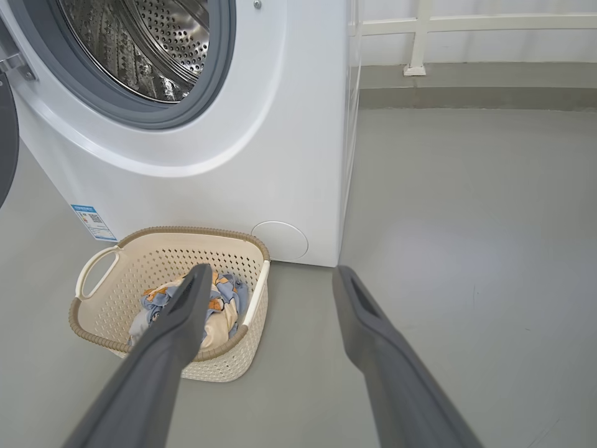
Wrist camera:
> Which is farther from the spot the photo was taken from, the spot at (46, 352) or the spot at (283, 146)?
Measured from the camera, the farther of the spot at (46, 352) and the spot at (283, 146) is the spot at (46, 352).
> Find the real distance, not the image one, between the spot at (46, 352) and the spot at (132, 302). (in millimetres)
Going straight from the spot at (46, 352) to the spot at (132, 302) covers 185 millimetres.
> Could you estimate how far the spot at (345, 66) is from the camera in millimetres?
The spot at (345, 66) is at a depth of 329 millimetres.
> Work out which of the spot at (89, 81) and the spot at (132, 302) is closer to the camera.
Depth-wise, of the spot at (89, 81) and the spot at (132, 302), the nearer is the spot at (89, 81).
> What's the z-distance of the spot at (553, 360) from the camera in millimetres?
Measured from the camera, the spot at (553, 360) is 454 millimetres away.
> Need depth of the spot at (305, 298) from the camera. (in millimetres)
The depth of the spot at (305, 298) is 545 millimetres.
